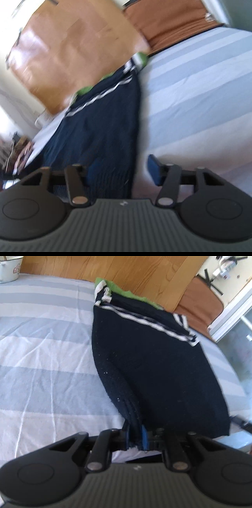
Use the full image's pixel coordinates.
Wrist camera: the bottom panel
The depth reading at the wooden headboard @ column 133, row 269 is 472 mm.
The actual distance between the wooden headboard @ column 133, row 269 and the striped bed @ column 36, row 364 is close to 550 mm.
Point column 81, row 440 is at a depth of 85 mm.
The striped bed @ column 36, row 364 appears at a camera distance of 173 mm.
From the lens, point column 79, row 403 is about 173 mm away.
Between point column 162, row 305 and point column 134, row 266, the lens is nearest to point column 134, row 266.
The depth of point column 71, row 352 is 213 mm.
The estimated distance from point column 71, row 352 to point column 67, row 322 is 88 mm.
